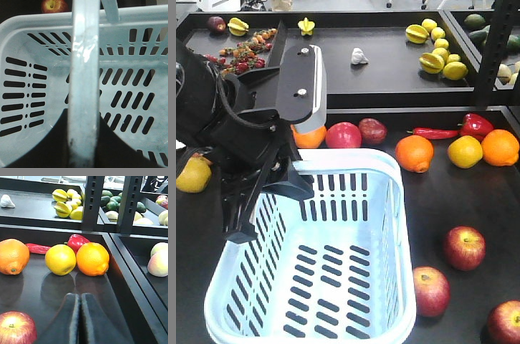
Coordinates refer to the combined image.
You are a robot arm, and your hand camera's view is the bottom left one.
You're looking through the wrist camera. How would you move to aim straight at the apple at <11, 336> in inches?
3.9 left, 7.3 down
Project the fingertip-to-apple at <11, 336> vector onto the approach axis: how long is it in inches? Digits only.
8.1
